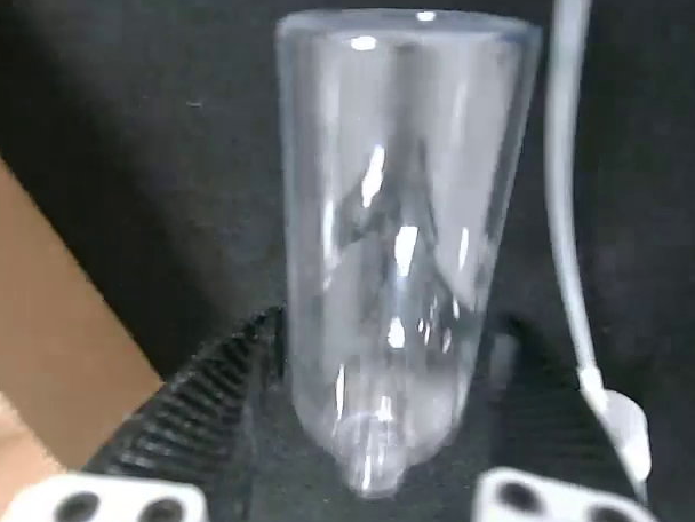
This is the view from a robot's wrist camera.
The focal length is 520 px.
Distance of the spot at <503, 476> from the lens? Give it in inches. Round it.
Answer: Depth: 3in.
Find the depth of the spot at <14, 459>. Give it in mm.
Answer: It's about 179mm away.
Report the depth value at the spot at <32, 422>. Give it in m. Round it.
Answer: About 0.11m from the camera.
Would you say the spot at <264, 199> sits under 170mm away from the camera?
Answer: Yep.
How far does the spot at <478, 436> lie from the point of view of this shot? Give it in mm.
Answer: 164mm.
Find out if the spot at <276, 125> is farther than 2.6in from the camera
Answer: Yep.
